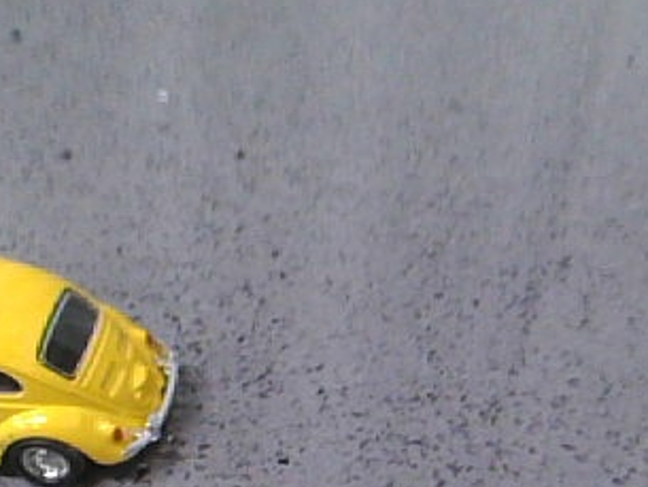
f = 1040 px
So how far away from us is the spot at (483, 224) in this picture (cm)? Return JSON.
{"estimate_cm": 35.1}

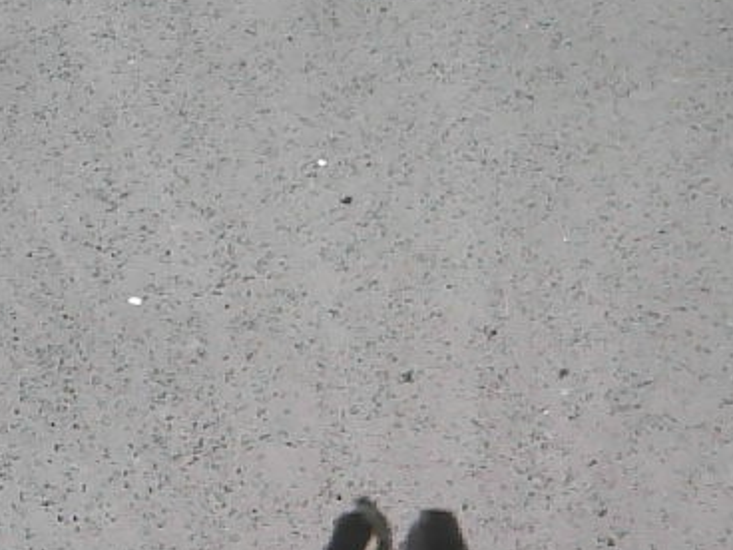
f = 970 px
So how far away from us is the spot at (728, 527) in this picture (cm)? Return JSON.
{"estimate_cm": 33.7}

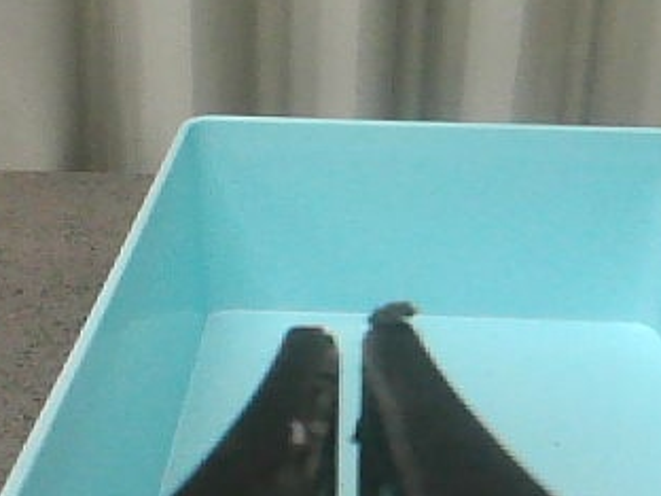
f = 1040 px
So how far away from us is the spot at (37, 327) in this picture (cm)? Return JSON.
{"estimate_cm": 51.4}

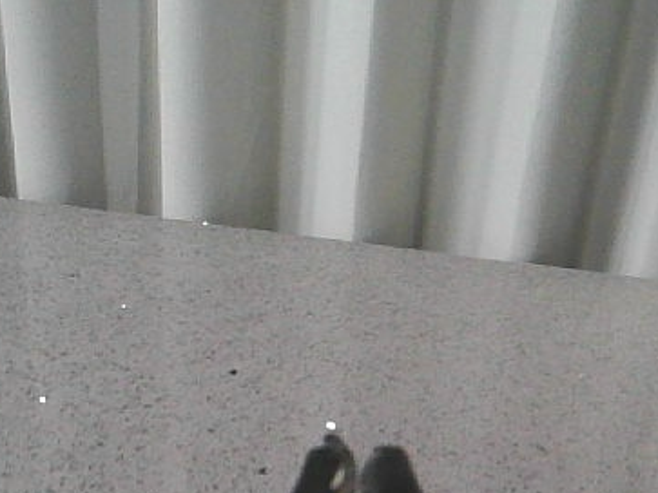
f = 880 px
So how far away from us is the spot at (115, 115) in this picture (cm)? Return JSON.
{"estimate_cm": 72.7}

